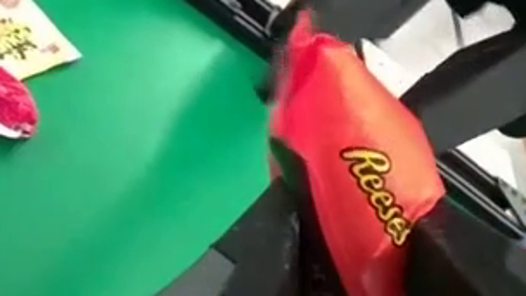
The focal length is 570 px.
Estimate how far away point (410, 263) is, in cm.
8.5
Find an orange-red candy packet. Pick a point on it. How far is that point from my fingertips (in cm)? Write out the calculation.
Where the fingertips would meet: pixel (336, 207), depth ≈ 10.9 cm
Orange-red candy packet: pixel (343, 128), depth ≈ 9.0 cm
Ahead = object depth - fingertip depth = 9.0 - 10.9 = -1.9 cm
Right of the fingertips ≈ -0.1 cm
Down from the fingertips ≈ -1.6 cm
Distance = sqrt(ahead^2 + right^2 + down^2) = sqrt((-1.9)^2 + (-0.1)^2 + (-1.6)^2) = 2.5 cm
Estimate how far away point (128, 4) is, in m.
0.486
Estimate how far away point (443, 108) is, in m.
0.119
